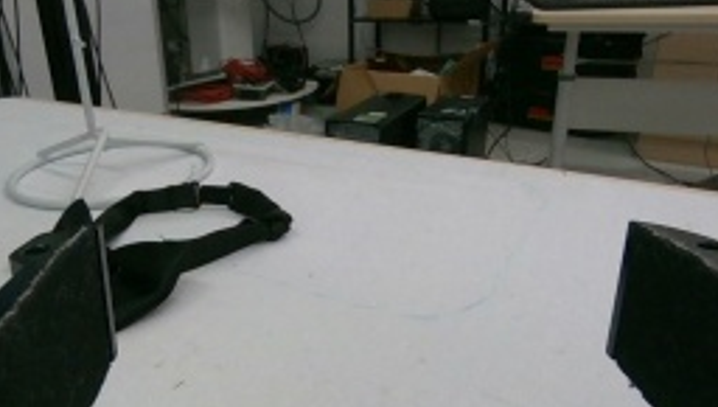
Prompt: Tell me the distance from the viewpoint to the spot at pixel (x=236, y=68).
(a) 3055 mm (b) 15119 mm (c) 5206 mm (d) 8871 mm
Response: (a) 3055 mm

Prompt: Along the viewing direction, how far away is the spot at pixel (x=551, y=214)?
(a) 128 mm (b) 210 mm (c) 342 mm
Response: (c) 342 mm

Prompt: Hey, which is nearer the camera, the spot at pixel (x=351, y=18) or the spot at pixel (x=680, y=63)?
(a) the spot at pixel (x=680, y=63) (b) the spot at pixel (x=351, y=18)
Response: (a) the spot at pixel (x=680, y=63)

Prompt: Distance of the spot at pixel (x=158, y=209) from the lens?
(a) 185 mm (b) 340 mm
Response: (b) 340 mm

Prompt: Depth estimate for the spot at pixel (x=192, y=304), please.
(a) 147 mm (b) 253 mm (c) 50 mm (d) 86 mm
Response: (b) 253 mm

